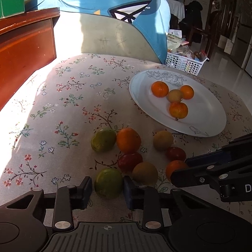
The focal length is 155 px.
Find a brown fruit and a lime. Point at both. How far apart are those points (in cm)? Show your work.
Brown fruit: pixel (145, 173), depth ~ 15.0 cm
Lime: pixel (108, 182), depth ~ 14.5 cm
Offset across the image ~ 3.7 cm
Depth offset = 15.0 - 14.5 = 0.5 cm
Total distance = sqrt(offset across the image**2 + depth offset**2) = sqrt(3.7**2 + 0.5**2) = 3.7 cm
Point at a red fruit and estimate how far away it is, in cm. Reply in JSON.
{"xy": [129, 161], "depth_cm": 17.0}
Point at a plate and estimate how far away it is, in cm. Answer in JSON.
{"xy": [207, 111], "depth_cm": 25.2}
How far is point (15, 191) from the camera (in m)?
0.153
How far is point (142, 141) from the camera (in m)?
0.209
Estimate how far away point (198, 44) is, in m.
1.982
